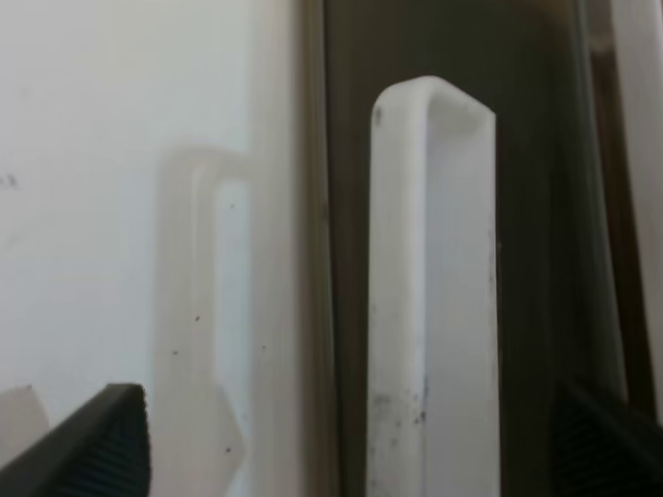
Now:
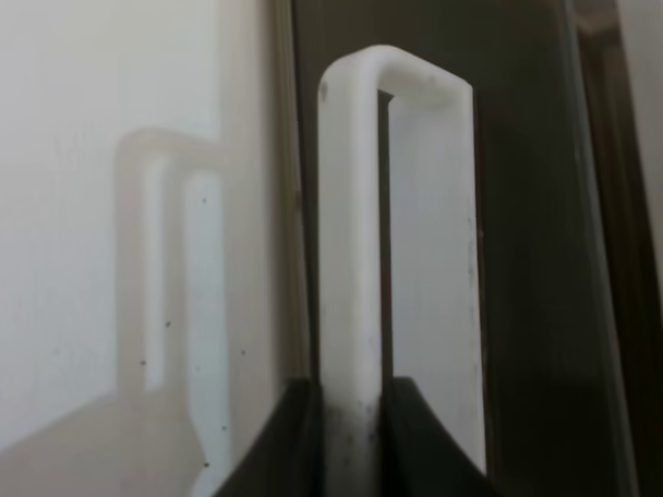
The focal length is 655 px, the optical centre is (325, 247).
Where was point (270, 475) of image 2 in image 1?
on the gripper
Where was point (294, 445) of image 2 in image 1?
on the gripper
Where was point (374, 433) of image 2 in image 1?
on the gripper
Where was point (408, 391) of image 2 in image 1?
on the gripper
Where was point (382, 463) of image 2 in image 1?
on the gripper
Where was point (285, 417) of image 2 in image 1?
on the gripper
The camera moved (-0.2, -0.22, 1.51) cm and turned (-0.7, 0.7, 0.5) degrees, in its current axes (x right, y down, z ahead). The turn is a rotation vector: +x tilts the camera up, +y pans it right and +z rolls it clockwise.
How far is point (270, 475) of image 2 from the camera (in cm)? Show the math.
In image 1: it moves with the camera, so can't triangulate
Estimated depth ≈ 8.5 cm
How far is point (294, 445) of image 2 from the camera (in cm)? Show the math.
In image 1: it moves with the camera, so can't triangulate
Estimated depth ≈ 9.3 cm
